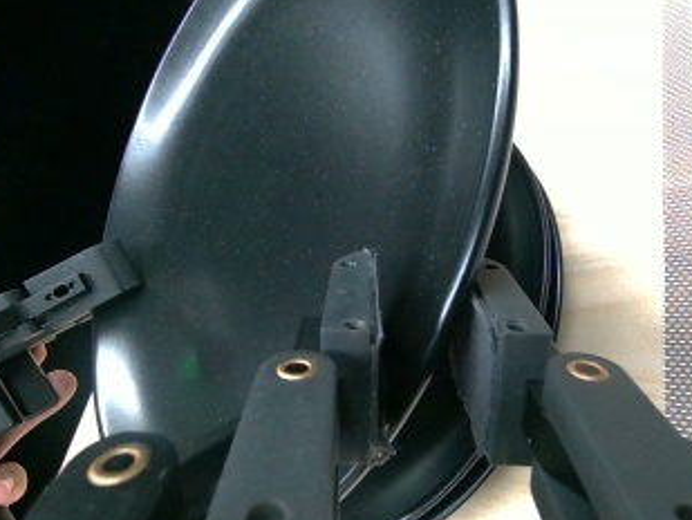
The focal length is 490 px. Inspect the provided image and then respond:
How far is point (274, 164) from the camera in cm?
19.5

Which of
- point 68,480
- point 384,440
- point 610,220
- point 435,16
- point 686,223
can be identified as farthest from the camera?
point 610,220

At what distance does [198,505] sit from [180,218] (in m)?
0.182

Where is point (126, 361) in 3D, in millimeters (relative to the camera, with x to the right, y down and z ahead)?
(-97, 45, 222)

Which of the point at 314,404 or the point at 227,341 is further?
the point at 227,341

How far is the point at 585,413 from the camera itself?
0.194 feet

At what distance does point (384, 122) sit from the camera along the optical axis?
5.70 inches

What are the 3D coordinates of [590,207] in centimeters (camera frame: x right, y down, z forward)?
(10.4, -2.2, 20.0)

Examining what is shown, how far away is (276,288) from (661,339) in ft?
0.446

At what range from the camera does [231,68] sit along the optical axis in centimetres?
22.4

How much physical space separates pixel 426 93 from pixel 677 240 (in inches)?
4.71

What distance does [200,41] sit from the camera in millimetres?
234

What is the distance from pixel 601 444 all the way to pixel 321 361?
3.8cm

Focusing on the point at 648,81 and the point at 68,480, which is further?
the point at 648,81

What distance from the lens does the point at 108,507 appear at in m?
0.052

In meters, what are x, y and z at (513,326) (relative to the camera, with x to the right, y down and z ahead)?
(0.026, 0.010, 0.073)

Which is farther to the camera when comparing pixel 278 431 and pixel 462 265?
pixel 462 265

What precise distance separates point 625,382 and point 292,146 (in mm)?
150

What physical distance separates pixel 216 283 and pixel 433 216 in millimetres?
126

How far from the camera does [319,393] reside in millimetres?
66

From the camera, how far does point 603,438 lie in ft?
0.179

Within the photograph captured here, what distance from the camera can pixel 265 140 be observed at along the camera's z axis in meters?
0.203

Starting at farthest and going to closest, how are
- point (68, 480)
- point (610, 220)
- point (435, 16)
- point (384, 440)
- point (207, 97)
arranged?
point (207, 97), point (610, 220), point (435, 16), point (384, 440), point (68, 480)
